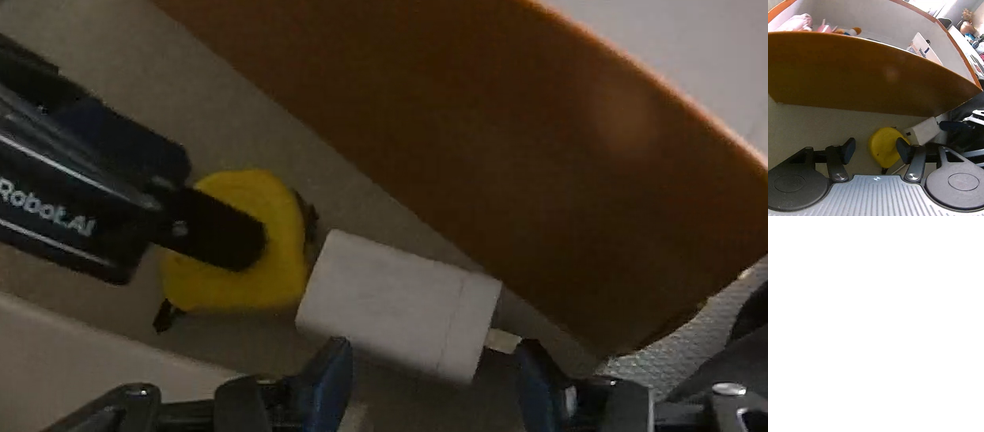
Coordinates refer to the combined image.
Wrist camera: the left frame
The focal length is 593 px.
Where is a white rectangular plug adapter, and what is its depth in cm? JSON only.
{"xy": [399, 302], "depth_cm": 16.3}
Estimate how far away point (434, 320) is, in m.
0.16
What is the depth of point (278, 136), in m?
0.21
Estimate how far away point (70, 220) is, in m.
0.11
